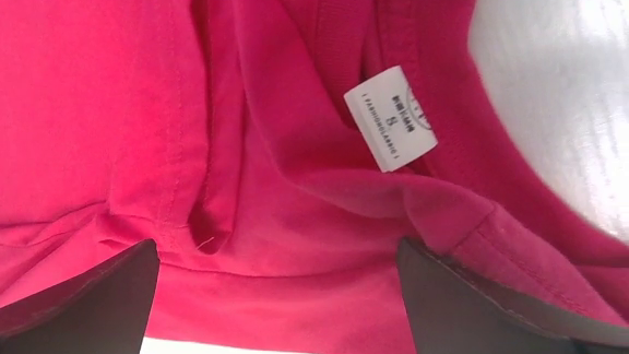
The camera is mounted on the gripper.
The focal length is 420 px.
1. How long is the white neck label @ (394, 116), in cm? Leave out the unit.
2.6
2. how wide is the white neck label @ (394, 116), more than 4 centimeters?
No
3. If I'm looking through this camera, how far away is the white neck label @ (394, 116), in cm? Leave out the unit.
11.9
